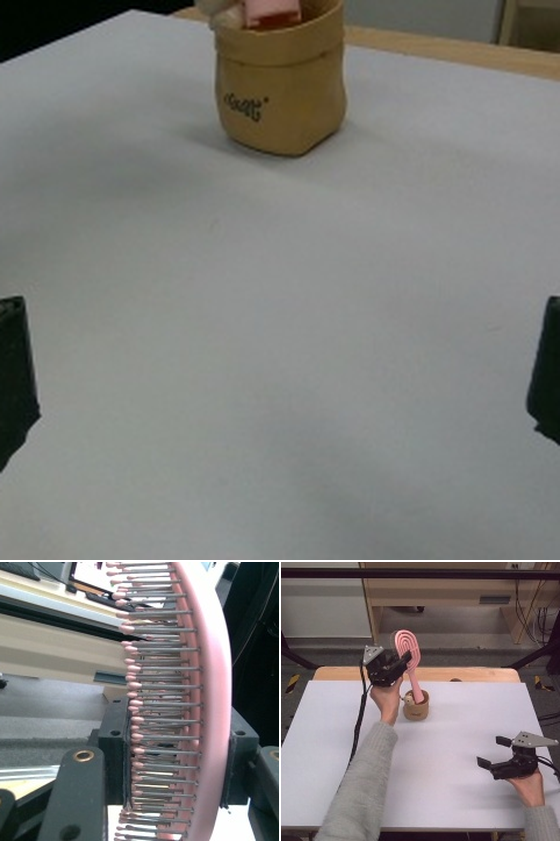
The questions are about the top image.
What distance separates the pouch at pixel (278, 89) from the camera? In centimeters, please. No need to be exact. 29 centimeters
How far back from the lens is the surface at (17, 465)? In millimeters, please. 179 millimeters
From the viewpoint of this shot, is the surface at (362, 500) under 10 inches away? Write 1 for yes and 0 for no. 1
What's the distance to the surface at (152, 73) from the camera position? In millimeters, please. 470 millimeters
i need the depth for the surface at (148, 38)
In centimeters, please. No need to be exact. 56 centimeters
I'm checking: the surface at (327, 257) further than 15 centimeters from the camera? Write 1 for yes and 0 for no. 1
